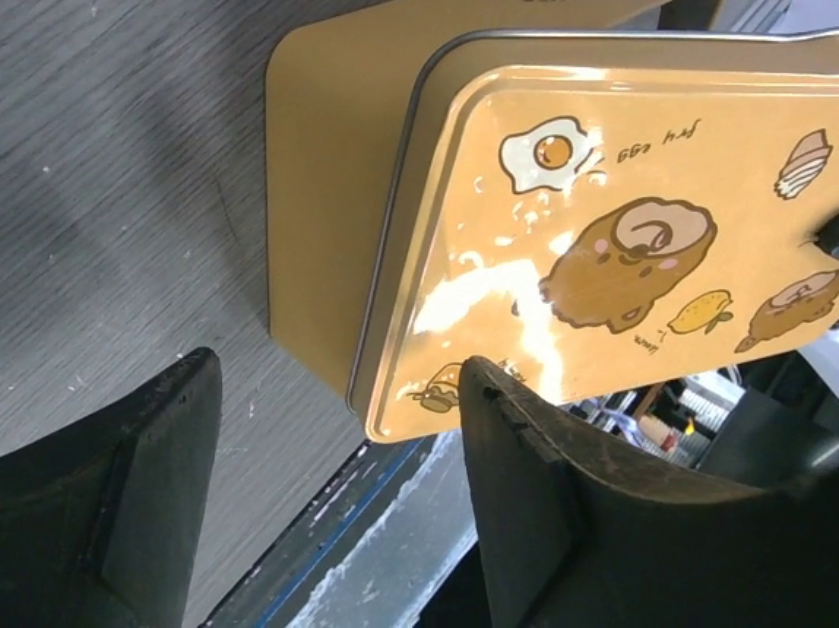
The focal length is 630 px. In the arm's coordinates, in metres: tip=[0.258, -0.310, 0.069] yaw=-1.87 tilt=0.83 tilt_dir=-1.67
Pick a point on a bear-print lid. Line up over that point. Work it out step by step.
Bear-print lid: at (629, 168)
Where the gripper would land: (199, 259)
Offset right in the picture ≈ 0.054 m
Offset up in the picture ≈ 0.042 m
Picture right, in the arm's axes = (cos(yaw), sin(yaw)) = (cos(-1.87), sin(-1.87)) = (-0.295, -0.956)
Picture up, in the arm's axes = (-sin(yaw), cos(yaw)) = (0.956, -0.295)
Move = offset right * picture right + offset up * picture up = 0.054 * (-0.295, -0.956) + 0.042 * (0.956, -0.295) = (0.024, -0.064) m
Target = tip + move = (0.258, -0.310) + (0.024, -0.064) = (0.282, -0.374) m
Distance to move = sqrt(0.024^2 + (-0.064)^2) = 0.068 m
Lined up before the move (within 0.02 m)? 0.068 >= 0.02, so no
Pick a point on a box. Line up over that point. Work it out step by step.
Box: at (354, 69)
Where the gripper would land: (199, 259)
Offset right in the picture ≈ 0.030 m
Offset up in the picture ≈ 0.054 m
Picture right, in the arm's axes = (cos(yaw), sin(yaw)) = (cos(-1.87), sin(-1.87)) = (-0.295, -0.956)
Picture up, in the arm's axes = (-sin(yaw), cos(yaw)) = (0.956, -0.295)
Move = offset right * picture right + offset up * picture up = 0.030 * (-0.295, -0.956) + 0.054 * (0.956, -0.295) = (0.043, -0.045) m
Target = tip + move = (0.258, -0.310) + (0.043, -0.045) = (0.301, -0.355) m
Distance to move = sqrt(0.043^2 + (-0.045)^2) = 0.062 m
Lined up before the move (within 0.02 m)? 0.062 >= 0.02, so no
